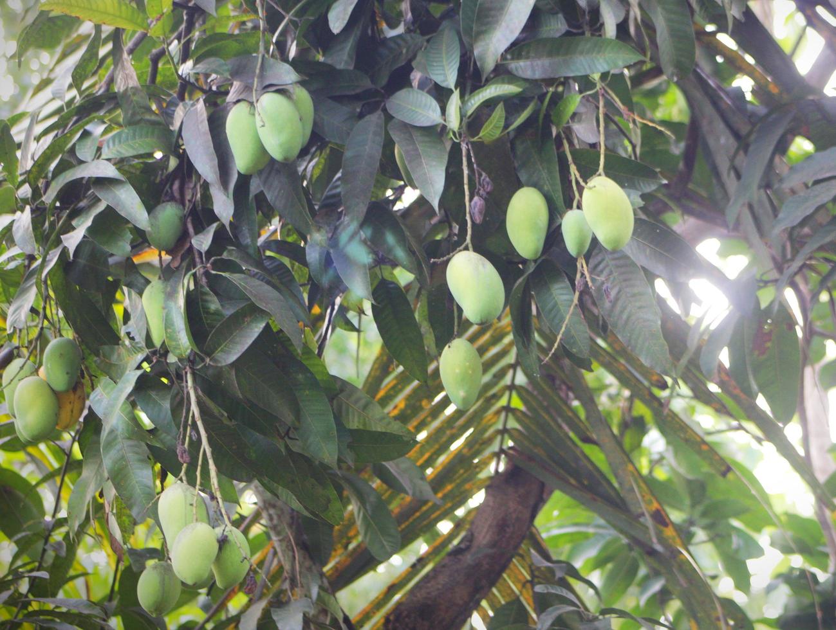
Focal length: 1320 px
In reality, the green leaf at (568,57) is 0.05 metres wide.
Going by longest dimension, the larger of the unripe mango at (608,212) and the green leaf at (568,57) is the green leaf.
From the image, the width of the unripe mango at (608,212) is estimated at 0.06 metres.
The z-distance from the camera to the green leaf at (568,57) is 1.73 metres.
